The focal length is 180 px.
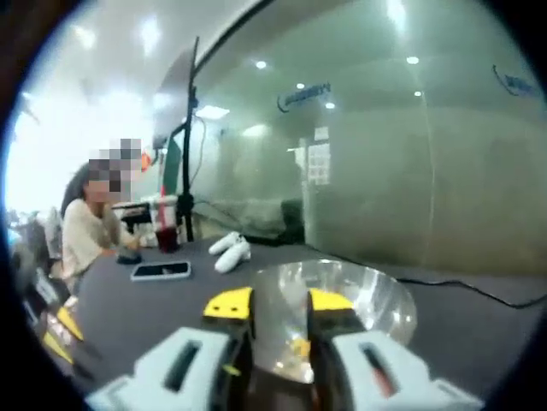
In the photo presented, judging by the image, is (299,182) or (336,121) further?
(299,182)

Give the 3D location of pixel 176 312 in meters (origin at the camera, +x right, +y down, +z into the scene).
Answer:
(-0.182, 0.182, 0.237)

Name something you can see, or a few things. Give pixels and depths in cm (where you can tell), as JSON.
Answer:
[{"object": "red drink cup", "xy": [167, 230], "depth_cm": 49.8}, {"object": "seated person", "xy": [82, 235]}, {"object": "bowl", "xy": [379, 295], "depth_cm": 18.6}, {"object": "cable", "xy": [483, 293]}, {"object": "yellow candy", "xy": [298, 346]}]

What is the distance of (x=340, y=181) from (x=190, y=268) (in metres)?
0.48

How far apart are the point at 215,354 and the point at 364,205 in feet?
1.64

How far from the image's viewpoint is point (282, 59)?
566 mm

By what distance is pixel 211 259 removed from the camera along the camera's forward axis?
474mm

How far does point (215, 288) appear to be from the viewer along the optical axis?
1.077ft

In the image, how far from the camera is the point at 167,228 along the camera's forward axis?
496 mm

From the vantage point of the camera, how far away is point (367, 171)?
44.3 cm

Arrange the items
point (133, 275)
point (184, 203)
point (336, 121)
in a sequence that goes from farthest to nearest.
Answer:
point (184, 203)
point (336, 121)
point (133, 275)

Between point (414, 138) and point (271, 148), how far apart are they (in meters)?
0.53

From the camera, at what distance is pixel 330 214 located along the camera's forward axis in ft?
1.84

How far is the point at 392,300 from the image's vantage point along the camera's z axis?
0.17 m

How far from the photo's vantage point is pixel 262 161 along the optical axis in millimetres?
743

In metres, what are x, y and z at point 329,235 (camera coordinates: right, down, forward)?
(0.162, 0.094, 0.579)

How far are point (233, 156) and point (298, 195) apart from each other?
1.502ft

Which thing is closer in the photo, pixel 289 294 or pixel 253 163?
pixel 289 294
